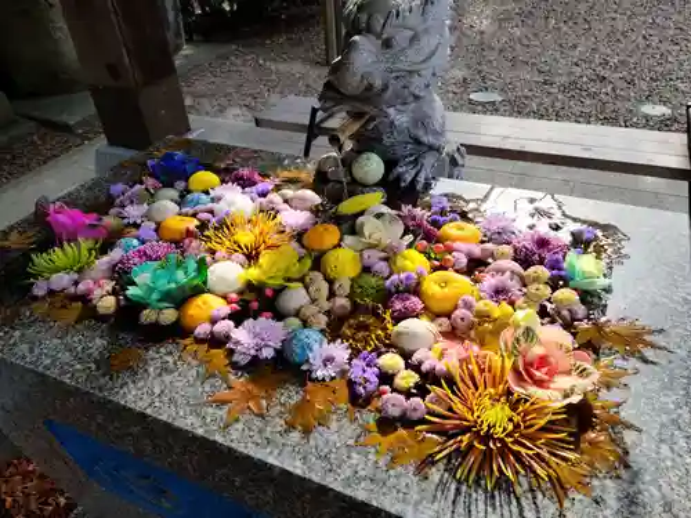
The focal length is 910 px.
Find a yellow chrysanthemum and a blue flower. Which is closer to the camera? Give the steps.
Yellow chrysanthemum: at (499, 428), depth: about 90.4 cm
Blue flower: at (173, 167), depth: about 133.9 cm
Comparison: 90.4 < 133.9
Closer: yellow chrysanthemum
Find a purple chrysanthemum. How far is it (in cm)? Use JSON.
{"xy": [144, 256], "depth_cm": 113.6}
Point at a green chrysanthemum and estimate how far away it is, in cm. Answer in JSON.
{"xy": [64, 259], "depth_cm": 114.9}
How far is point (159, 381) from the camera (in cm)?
100.5
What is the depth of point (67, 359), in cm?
104.0
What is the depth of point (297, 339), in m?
1.002
